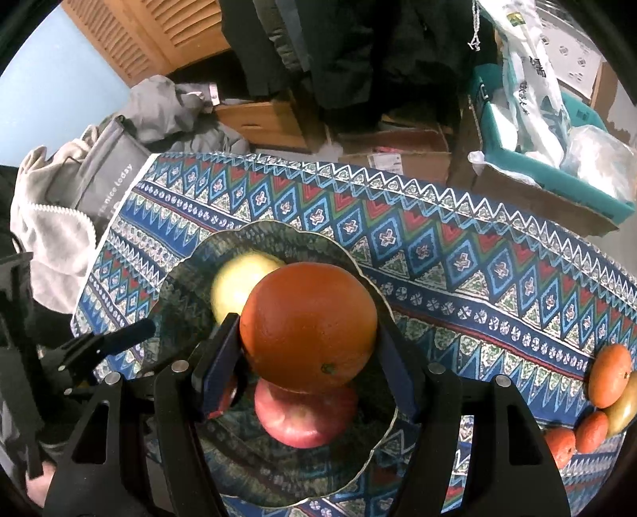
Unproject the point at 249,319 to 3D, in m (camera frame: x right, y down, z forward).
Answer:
(-0.025, 0.026, 0.098)

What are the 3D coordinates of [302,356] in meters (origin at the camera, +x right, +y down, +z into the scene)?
(-0.002, 0.039, 0.090)

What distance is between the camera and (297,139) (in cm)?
70.3

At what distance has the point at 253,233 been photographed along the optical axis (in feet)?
0.699

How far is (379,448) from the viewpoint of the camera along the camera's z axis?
140mm

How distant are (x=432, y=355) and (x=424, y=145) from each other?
52.7cm

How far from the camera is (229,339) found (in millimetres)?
92

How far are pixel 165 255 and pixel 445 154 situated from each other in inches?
22.77

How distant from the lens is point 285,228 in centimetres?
19.8

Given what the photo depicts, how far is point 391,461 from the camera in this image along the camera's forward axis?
5.09 inches

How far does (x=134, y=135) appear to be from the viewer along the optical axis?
51.9 cm

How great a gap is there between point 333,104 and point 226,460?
0.526 meters

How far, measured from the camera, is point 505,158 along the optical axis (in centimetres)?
22.6

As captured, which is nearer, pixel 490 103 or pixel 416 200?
pixel 416 200

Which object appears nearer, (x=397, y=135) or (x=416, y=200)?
(x=416, y=200)

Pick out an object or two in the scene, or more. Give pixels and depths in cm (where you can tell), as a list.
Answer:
- red apple (305,418): 12.7 cm
- clear scalloped glass bowl (382,434)
- yellowish fruit (625,410)

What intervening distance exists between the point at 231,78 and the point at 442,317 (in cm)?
93.0

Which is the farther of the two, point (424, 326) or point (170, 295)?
point (170, 295)
